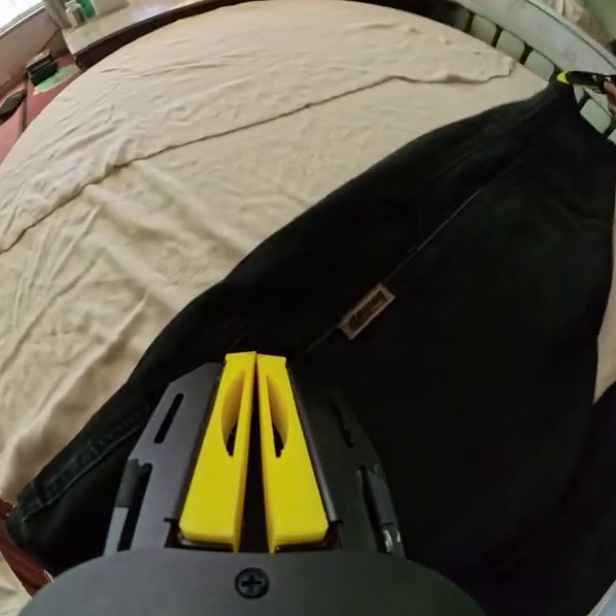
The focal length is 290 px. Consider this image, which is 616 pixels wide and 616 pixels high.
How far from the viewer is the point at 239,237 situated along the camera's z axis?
0.237 metres

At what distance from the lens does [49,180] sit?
25.6cm

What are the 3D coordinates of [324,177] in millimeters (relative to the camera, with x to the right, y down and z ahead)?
(19, -125, 270)

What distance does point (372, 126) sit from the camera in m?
0.310

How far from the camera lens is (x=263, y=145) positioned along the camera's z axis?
281 mm

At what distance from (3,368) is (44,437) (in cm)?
9.9

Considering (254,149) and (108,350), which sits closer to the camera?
(108,350)

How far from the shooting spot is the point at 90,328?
0.647 feet

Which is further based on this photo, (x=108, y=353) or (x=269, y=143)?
(x=269, y=143)

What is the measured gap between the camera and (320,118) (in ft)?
1.005

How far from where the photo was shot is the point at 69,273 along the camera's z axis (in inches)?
8.42

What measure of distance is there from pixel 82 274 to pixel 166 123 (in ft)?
0.702

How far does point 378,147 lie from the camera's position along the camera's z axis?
0.296m

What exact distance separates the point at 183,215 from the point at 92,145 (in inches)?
8.26

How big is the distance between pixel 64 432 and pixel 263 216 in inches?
9.83

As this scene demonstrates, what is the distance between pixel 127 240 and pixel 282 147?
0.180 meters

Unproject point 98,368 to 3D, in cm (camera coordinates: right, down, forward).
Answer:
(-16.5, 4.3, 18.5)

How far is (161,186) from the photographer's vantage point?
0.252 m

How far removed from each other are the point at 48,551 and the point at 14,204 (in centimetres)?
40.8

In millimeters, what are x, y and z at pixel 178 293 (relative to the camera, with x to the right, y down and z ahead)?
(-101, -14, 214)
